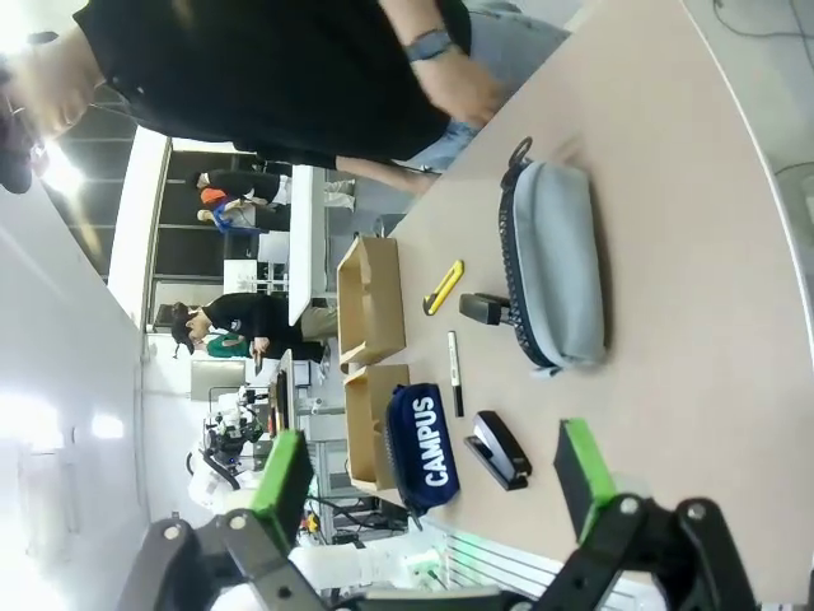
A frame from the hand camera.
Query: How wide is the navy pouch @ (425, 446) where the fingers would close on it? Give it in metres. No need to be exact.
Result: 0.10
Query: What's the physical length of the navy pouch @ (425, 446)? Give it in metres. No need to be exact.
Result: 0.21
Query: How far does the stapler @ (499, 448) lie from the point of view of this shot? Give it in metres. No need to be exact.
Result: 0.55
